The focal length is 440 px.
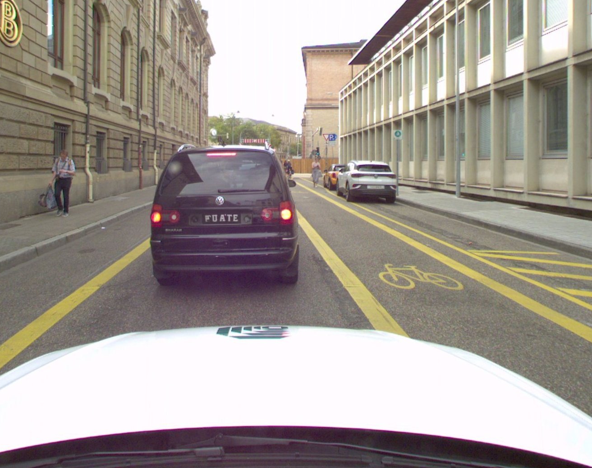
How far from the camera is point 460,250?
8281 millimetres

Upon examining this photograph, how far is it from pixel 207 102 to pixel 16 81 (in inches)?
1597

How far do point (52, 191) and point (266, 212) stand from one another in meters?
8.65

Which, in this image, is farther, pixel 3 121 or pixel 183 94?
pixel 183 94

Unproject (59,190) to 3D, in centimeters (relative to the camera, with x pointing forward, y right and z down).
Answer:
(1079, -622, -111)

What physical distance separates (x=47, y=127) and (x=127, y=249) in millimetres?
6306

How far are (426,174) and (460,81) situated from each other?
5501 millimetres

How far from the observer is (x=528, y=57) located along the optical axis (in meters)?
13.7

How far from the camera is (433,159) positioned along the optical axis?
71.6 feet

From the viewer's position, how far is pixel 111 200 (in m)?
15.5

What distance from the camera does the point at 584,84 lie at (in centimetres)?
1195

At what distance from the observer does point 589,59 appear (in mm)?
11473

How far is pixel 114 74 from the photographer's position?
55.6ft

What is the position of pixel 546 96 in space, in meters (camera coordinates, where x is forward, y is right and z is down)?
(13.66, 7.47, -4.15)

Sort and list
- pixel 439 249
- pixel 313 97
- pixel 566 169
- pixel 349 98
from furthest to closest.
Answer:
pixel 313 97
pixel 349 98
pixel 566 169
pixel 439 249

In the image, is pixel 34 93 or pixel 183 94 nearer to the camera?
pixel 34 93

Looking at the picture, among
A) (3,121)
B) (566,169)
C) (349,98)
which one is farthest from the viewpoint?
(349,98)

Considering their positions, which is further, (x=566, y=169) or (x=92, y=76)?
(x=92, y=76)

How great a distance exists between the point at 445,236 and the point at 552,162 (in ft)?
20.3

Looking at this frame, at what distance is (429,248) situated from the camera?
27.2 ft

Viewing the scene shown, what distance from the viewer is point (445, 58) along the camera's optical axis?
761 inches

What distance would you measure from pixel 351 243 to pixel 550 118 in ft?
30.6

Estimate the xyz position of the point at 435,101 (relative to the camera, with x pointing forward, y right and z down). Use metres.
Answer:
(21.38, 6.67, -6.43)
